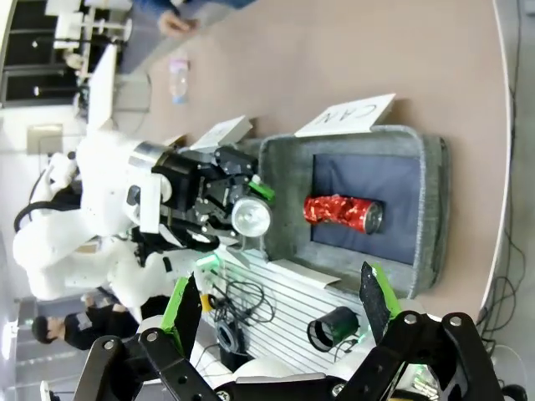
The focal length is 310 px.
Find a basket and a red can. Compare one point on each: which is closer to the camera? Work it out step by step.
Basket: pixel (430, 218), depth ≈ 32.8 cm
Red can: pixel (343, 211), depth ≈ 45.9 cm
Depths: 32.8 < 45.9
Closer to the camera: basket
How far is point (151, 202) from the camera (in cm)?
36.0
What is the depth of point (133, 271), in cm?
93.4
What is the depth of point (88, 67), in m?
3.960
